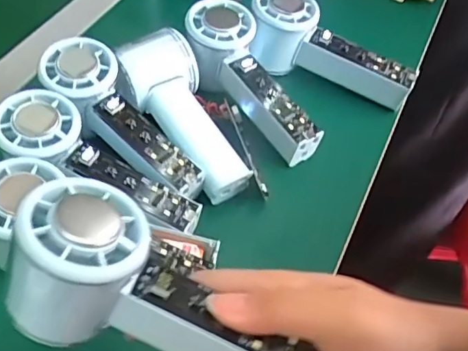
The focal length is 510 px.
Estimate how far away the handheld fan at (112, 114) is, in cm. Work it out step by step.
Edges: (53, 43), (196, 199)
True size ≈ 15.7 cm
Apparent size = √((196 − 53)² + (199 − 43)²) = 212 px
Distance from the camera = focal length × true size / apparent size = 510 × 15.7 / 212 = 37.8 cm
